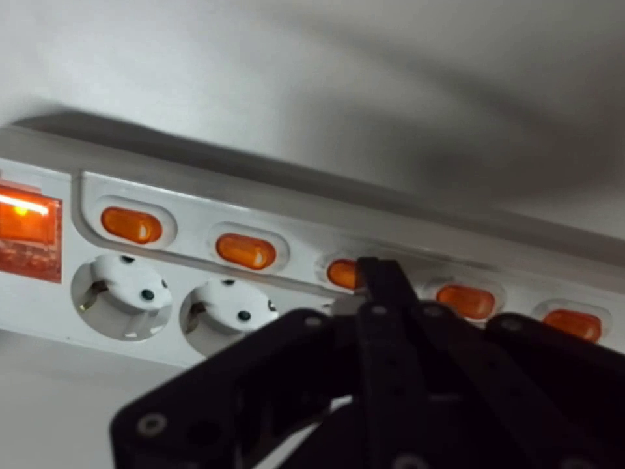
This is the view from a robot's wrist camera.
The distance of the orange switch @ (341, 274) from the large main switch @ (23, 225) is about 4.5 in.
Comparing how far the spot at (129, 413) and the orange switch @ (341, 274) are from the camera, the nearer is the spot at (129, 413).
Taking the spot at (513, 376) as the reference, the spot at (533, 62) is farther away by 3.2 in.
The spot at (502, 86) lies at a distance from the spot at (129, 413) of about 6.6 in.
In the depth comparison of the spot at (510, 371) and the spot at (69, 107), the closer one is the spot at (510, 371).
